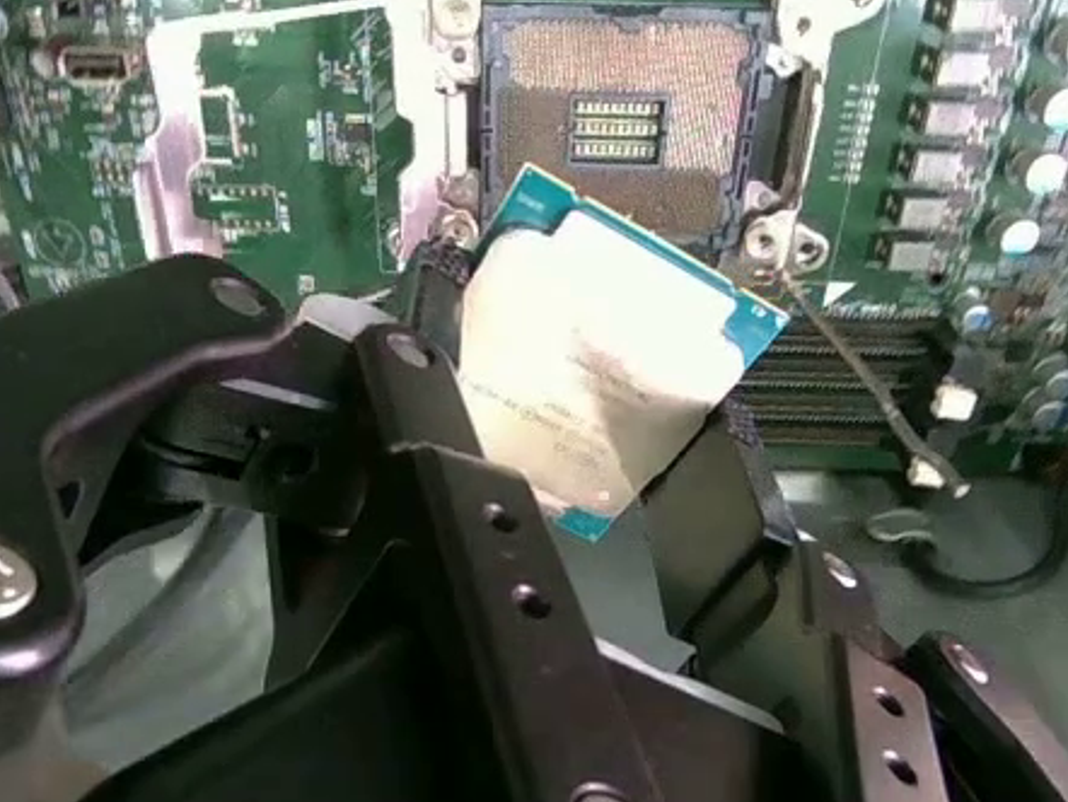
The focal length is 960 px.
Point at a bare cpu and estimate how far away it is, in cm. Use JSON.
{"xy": [612, 344], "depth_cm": 14.6}
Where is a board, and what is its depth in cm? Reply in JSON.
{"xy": [252, 138], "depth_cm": 21.4}
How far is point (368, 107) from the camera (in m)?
0.209
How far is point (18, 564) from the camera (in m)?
0.066
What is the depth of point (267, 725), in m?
0.067
